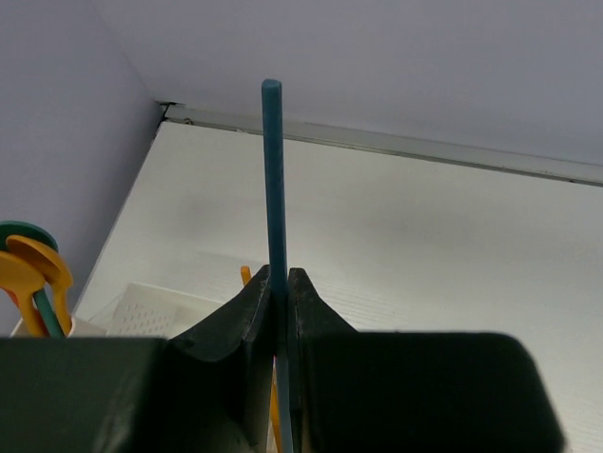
**I'm trying to tell which is farther from the camera, the point at (422, 298) or the point at (484, 26).**
point at (422, 298)

**camera to the point at (131, 58) distance pls
Report lengths in mm. Digits only.**
444

**Guess how far the point at (362, 236) is from the lens. Report lengths in mm. Digits only.**
386

**The point at (445, 158) and the point at (21, 193): which of them is farther from the lens?**
point at (445, 158)

**Using depth, how far is the point at (484, 26) from the point at (445, 158) (mm)? Digits only.**
147

**How much distance lies between the point at (131, 58) and the point at (362, 236), point to point (mm)? Digits only.**
346

**Any idea how far the point at (439, 271) is from the point at (21, 193) (mm)? Digits only.**
410

